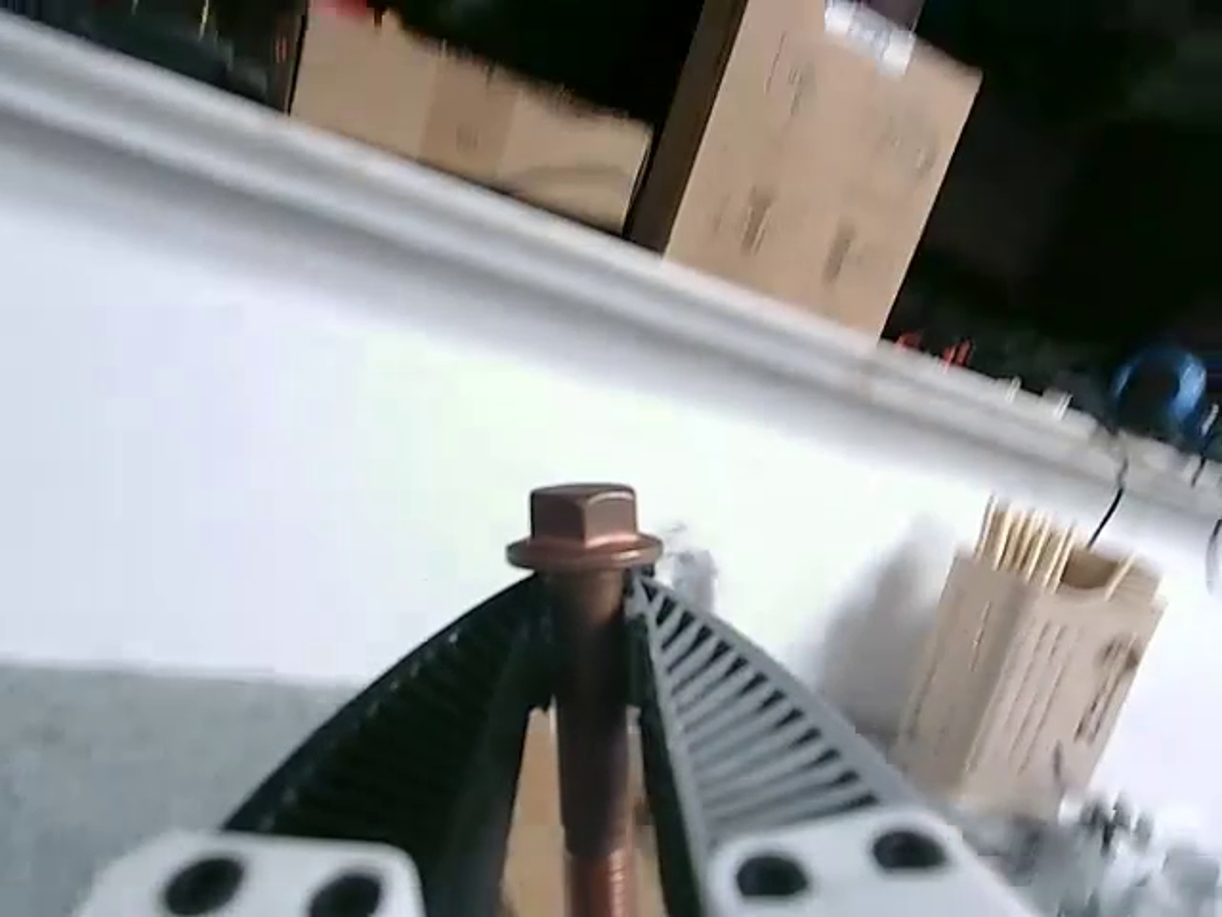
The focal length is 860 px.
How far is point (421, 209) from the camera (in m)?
0.460
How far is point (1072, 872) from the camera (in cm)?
55.5
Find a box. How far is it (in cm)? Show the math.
Location: (375, 85)
Opposite edges: (302, 53), (636, 173)
Size in the image = sqrt((636 - 302)**2 + (173 - 53)**2) = 355 px
Real size ~ 19.5 cm
Depth = focal length * real size / size in the image = 860 * 19.5 / 355 = 47.2 cm
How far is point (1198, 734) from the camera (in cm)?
87.7
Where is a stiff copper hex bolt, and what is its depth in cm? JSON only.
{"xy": [583, 545], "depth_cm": 11.8}
